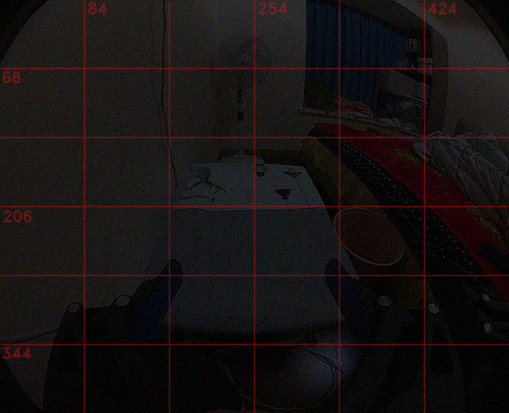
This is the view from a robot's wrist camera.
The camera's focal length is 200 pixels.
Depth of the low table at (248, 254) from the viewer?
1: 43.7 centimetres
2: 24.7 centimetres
1
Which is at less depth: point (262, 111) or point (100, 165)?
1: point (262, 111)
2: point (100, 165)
2
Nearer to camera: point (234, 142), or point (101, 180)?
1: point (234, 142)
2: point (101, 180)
2
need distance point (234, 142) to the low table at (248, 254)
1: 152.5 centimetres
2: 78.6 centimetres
1
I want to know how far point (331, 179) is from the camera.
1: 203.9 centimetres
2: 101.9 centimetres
2
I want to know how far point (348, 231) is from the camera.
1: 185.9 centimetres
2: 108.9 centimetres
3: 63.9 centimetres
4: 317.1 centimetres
3
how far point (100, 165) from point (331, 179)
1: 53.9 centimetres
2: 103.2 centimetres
2
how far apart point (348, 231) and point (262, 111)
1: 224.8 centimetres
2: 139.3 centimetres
2
